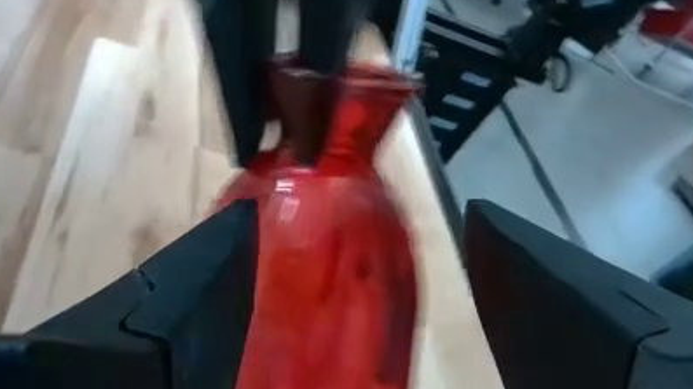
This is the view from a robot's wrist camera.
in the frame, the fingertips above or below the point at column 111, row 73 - below
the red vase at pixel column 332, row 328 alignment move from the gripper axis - left: 0.007 m, then down: 0.030 m
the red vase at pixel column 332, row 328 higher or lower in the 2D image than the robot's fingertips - lower
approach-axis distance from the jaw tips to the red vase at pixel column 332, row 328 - 0.006 m
